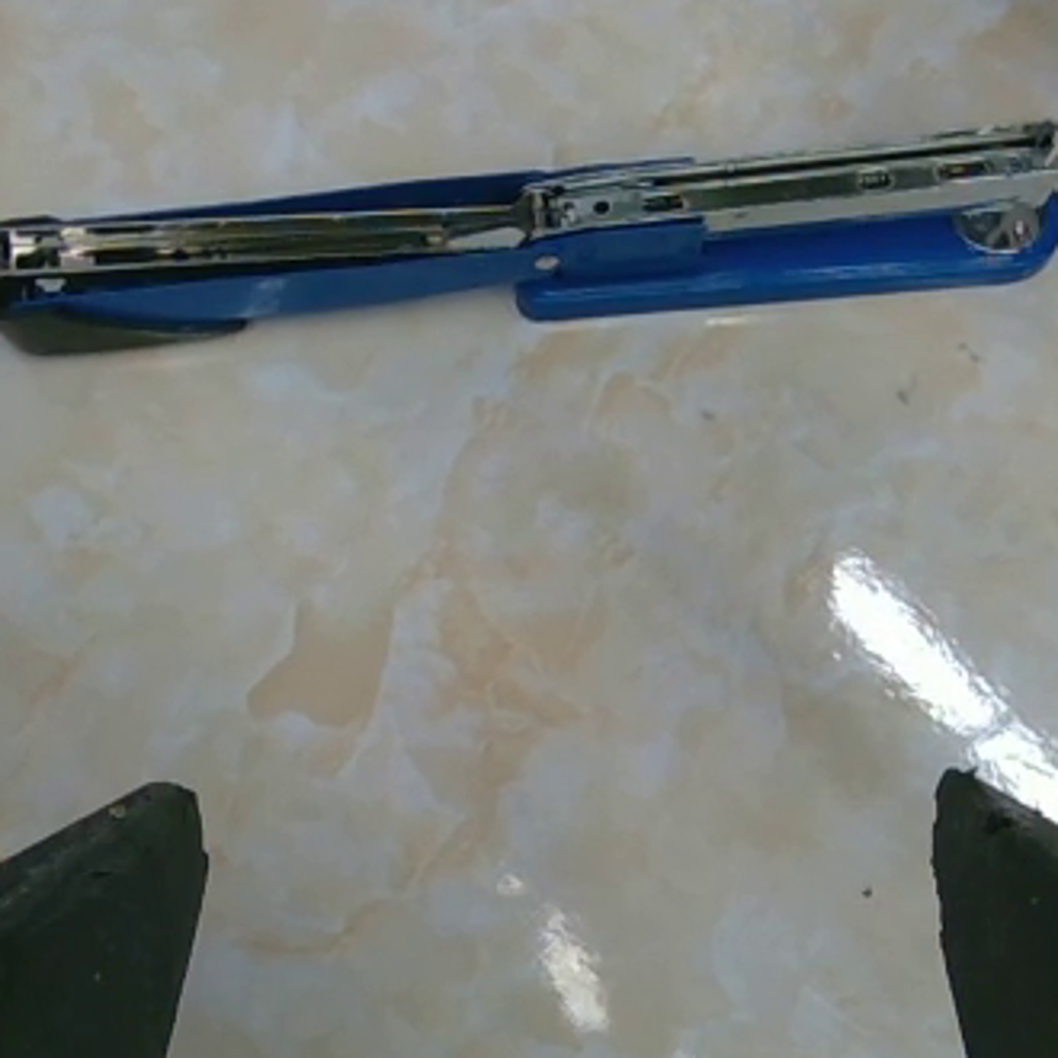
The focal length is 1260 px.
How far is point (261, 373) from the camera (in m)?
0.329
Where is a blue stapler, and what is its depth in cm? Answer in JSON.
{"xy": [960, 209], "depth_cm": 33.1}
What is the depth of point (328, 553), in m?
0.319
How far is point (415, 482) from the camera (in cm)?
32.5
